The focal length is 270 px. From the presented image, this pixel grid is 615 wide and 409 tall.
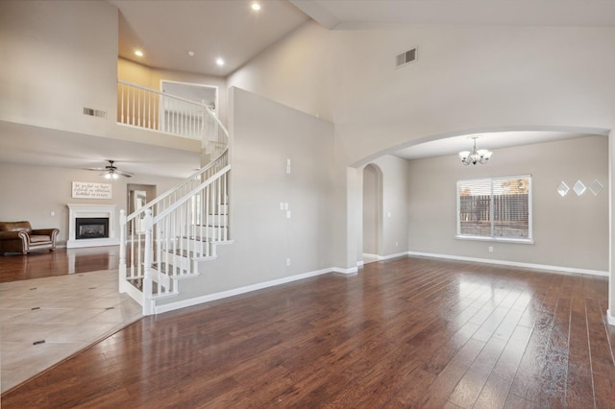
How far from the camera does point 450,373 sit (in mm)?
2055

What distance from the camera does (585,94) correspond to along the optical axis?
3127 mm

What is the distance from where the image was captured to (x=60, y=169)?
9.09 m

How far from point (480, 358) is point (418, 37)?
462cm

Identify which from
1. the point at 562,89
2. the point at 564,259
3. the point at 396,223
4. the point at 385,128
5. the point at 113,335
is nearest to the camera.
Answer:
the point at 113,335

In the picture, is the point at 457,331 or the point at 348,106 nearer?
the point at 457,331

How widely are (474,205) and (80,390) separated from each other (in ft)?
25.9

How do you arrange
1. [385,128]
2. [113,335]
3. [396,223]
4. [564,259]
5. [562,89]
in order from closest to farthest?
[113,335] < [562,89] < [385,128] < [564,259] < [396,223]

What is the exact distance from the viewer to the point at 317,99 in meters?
6.02

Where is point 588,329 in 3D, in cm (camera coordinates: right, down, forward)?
(301, 134, 289)

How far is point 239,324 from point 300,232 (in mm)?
2250

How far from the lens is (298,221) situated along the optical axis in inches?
195

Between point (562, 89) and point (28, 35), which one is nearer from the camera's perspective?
point (562, 89)

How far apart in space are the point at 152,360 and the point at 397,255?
21.7ft

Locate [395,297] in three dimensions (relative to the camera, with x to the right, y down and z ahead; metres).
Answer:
(1.29, 1.36, 3.96)

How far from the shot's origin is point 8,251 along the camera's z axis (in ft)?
23.5

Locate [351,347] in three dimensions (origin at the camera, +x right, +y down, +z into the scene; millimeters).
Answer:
(398, 1300, 2463)

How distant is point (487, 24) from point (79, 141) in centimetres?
779

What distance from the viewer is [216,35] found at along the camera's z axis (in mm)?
6918

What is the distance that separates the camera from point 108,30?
19.8 ft

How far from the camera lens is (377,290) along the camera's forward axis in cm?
430

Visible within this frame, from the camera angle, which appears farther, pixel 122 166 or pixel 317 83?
pixel 122 166

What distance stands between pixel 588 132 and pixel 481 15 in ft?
6.17
